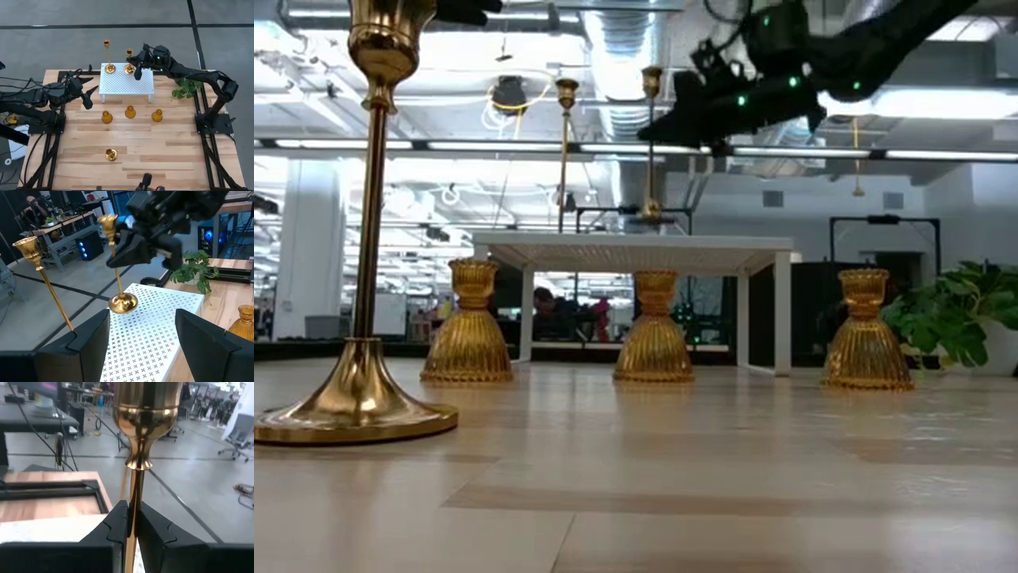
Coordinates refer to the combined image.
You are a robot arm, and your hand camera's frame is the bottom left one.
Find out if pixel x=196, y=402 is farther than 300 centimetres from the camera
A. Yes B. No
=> A
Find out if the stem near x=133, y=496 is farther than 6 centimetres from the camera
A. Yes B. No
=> A
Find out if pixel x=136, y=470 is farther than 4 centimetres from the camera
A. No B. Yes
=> B
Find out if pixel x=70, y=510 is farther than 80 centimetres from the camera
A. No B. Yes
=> A
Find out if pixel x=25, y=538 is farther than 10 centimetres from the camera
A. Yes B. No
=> A
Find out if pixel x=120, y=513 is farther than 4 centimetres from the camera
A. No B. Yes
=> B
